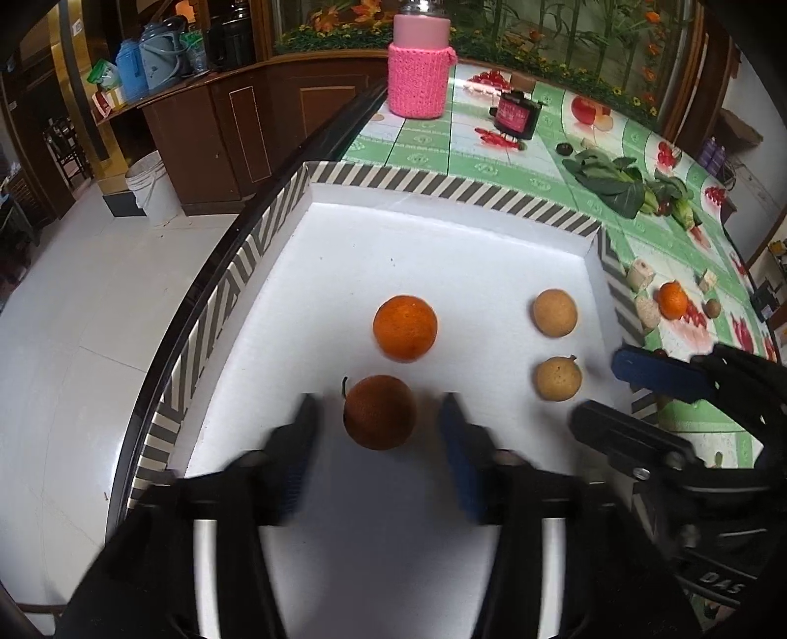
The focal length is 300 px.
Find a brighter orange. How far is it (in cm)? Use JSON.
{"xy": [405, 328], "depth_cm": 13.5}
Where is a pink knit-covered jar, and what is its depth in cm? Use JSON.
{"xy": [421, 69], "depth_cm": 25.9}
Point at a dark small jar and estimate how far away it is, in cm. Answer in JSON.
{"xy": [517, 116], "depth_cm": 29.0}
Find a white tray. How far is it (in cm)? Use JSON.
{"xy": [443, 256], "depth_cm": 18.9}
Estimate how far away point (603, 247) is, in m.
0.167
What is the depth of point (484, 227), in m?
0.200
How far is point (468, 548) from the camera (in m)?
0.102
